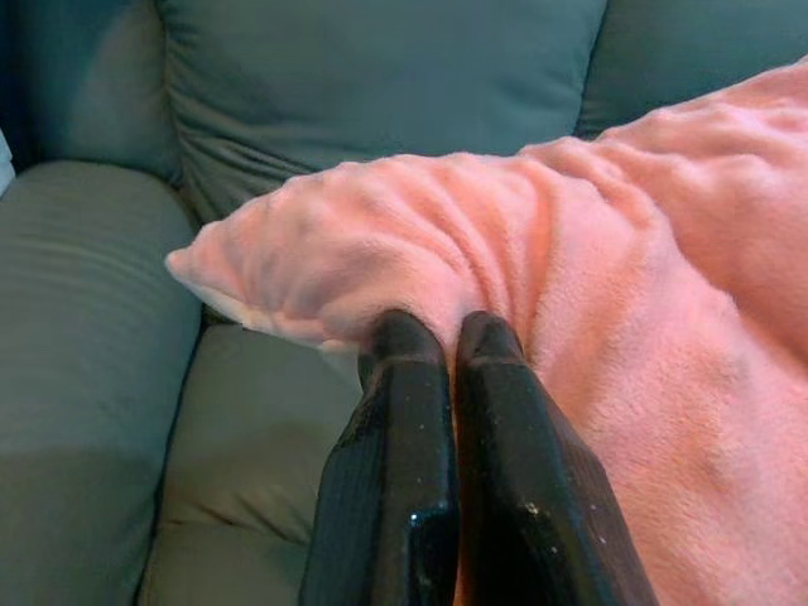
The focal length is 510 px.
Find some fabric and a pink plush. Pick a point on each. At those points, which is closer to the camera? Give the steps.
Fabric: at (287, 89), depth ≈ 53.9 cm
Pink plush: at (640, 253), depth ≈ 11.7 cm
Compare the depths: 11.7 < 53.9
Closer to the camera: pink plush
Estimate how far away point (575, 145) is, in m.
0.17
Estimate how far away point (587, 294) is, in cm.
11.0
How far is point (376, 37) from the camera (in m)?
0.53
